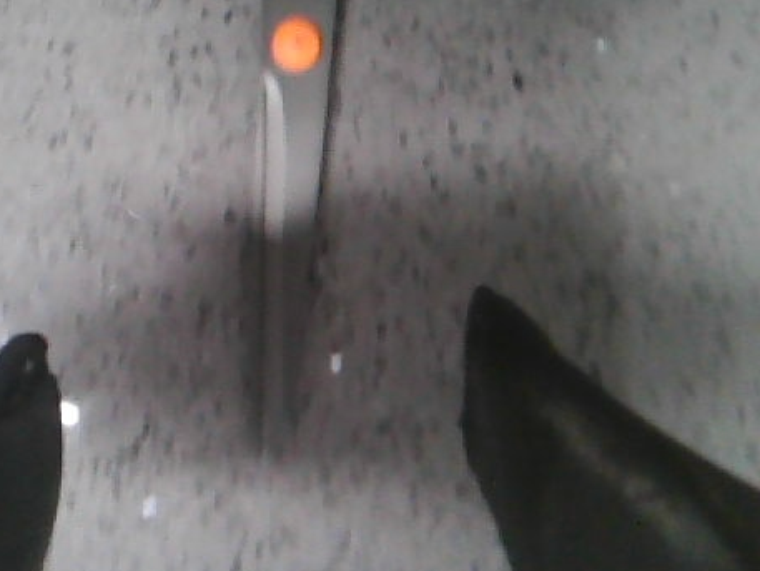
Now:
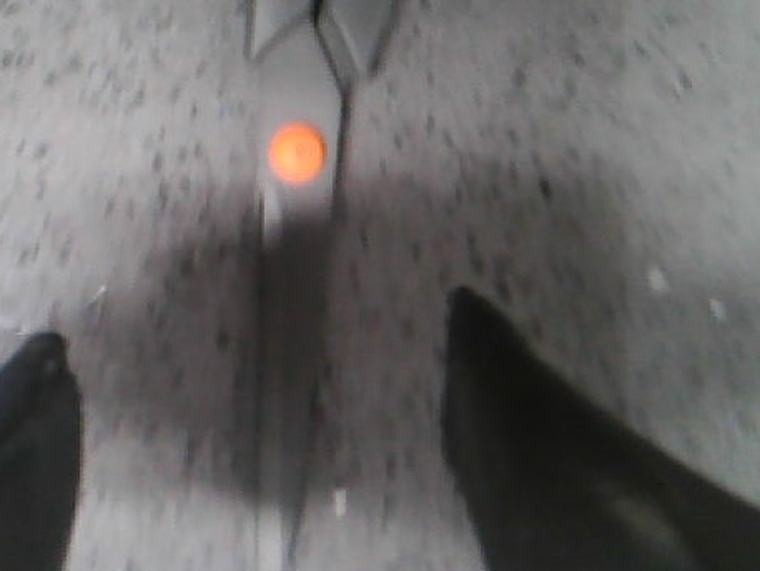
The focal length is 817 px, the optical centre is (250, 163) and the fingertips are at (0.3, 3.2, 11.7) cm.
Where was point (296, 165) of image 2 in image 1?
[297, 56]
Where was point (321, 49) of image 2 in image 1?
out of view
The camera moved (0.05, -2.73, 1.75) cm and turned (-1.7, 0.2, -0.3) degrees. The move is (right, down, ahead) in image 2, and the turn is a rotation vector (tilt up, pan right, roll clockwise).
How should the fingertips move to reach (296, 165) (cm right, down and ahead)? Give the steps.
In image 1: (297, 56)
Lens distortion: small
Without the rotation = (297, 56) rotated by (1.7, -0.2, 0.3) degrees = (295, 32)
Parallax in y = 32 - 165 = -133 px
Pixels from centre = 32 - 163 = -131 px
Depth = (focal length · move down - pixels from centre · move ahead) / parallax = (817 · (-2.73) - (-131) · 1.75) / (-133) = (-2230.41 - (-229.25)) / (-133) = -2001.16 / (-133) = 15.0 cm
Right of the camera = (x - centre x) · depth / focal length = (296 - 250) · 15.0 / 817 = 0.8 cm
Down from the camera = (y - centre y) · depth / focal length = (165 - 163) · 15.0 / 817 = 0.0 cm
Offset = (right, down, depth) - fingertips = (0.8, 0.0, 15.0) - (0.3, 3.2, 11.7) = (0.5, -3.2, 3.3) cm
Between the fingers? no
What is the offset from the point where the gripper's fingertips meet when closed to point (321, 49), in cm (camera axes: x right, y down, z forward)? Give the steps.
In image 1: out of view, so can't triangulate
Estimated depth ≈ 14.9 cm
Right of the camera = (x - centre x) · depth / focal length = (321 - 250) · 14.9 / 817 = 1.3 cm
Down from the camera = (y - centre y) · depth / focal length = (49 - 163) · 14.9 / 817 = -2.1 cm
Offset = (right, down, depth) - fingertips = (1.3, -2.1, 14.9) - (0.3, 3.2, 11.7) = (1.0, -5.3, 3.2) cm
Between the fingers? no
